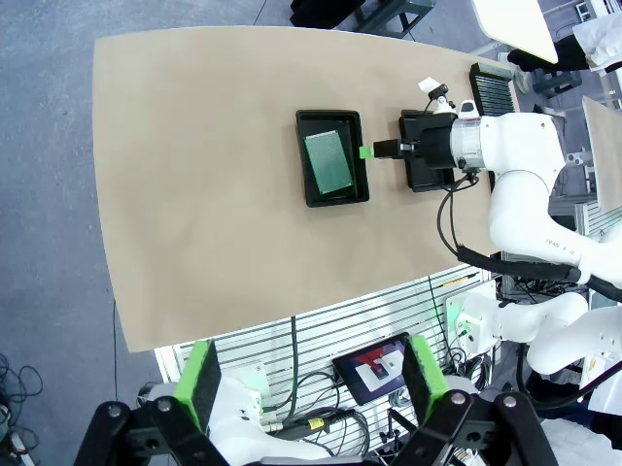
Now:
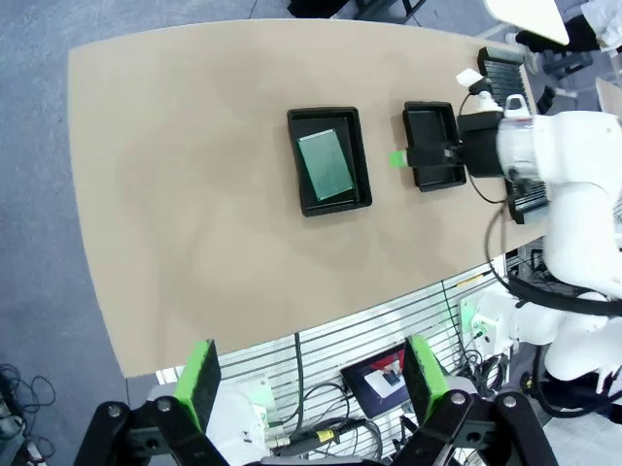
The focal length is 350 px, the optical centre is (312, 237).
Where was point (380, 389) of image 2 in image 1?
[369, 382]
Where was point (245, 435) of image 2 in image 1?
[242, 413]
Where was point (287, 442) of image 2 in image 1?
[280, 427]
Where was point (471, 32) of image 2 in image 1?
[465, 49]
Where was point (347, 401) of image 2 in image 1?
[337, 390]
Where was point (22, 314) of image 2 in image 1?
[16, 302]
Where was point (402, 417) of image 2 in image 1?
[390, 410]
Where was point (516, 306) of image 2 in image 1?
[499, 306]
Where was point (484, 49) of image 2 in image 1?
[476, 65]
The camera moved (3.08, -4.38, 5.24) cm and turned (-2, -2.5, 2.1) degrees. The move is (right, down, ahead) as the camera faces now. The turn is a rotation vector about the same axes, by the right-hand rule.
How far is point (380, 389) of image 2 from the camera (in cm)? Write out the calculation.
Match in image 1: (369, 382)
Lens distortion: too large to triangulate
Depth ≈ 77.3 cm
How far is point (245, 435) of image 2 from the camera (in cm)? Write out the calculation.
Match in image 1: (242, 413)
Lens distortion: too large to triangulate
Depth ≈ 57.9 cm
